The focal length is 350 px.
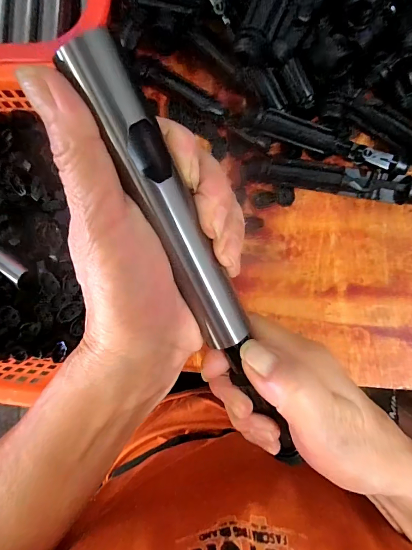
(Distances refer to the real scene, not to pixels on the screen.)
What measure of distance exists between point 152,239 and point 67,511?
6.16 inches

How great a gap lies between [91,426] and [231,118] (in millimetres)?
274

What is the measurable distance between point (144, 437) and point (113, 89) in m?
0.322

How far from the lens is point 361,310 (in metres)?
0.315

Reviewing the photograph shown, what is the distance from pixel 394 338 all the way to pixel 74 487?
0.916 ft

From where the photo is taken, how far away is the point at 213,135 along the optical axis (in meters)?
0.326

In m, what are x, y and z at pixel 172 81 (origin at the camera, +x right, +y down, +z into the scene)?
(-0.030, -0.174, 0.314)

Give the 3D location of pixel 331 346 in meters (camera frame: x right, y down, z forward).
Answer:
(0.115, 0.066, 0.318)

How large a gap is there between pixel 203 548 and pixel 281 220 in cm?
25.4

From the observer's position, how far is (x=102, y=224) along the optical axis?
0.131m

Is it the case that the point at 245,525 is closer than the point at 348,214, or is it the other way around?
the point at 245,525

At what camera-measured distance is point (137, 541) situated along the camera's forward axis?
179mm

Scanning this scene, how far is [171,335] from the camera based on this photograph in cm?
15.2

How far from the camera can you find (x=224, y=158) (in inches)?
13.07

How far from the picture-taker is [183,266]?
15.8 centimetres

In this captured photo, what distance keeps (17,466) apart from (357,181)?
314mm

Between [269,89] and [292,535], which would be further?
[269,89]

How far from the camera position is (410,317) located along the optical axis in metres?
0.311

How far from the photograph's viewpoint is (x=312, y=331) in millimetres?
319

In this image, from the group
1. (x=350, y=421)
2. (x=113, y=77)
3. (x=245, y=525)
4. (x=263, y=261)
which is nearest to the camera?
(x=113, y=77)

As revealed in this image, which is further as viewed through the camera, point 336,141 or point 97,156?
point 336,141

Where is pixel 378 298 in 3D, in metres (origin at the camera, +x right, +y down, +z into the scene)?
(0.156, 0.021, 0.315)

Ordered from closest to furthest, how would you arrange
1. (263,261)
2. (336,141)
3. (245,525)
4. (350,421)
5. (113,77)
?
(113,77)
(350,421)
(245,525)
(336,141)
(263,261)
